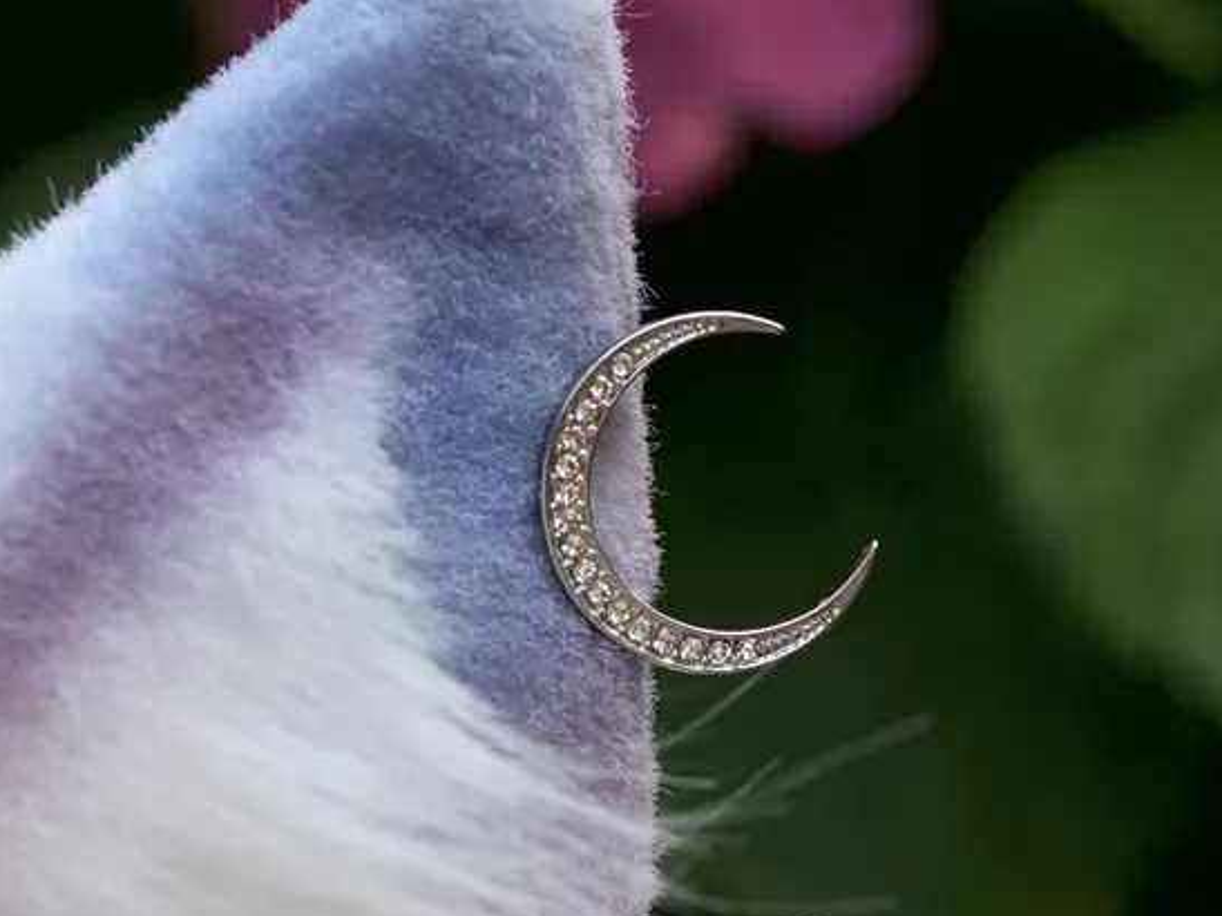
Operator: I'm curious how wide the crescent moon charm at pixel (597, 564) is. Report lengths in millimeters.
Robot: Looks like 18 mm.
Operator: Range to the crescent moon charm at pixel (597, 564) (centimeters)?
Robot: Close to 17.2 cm.
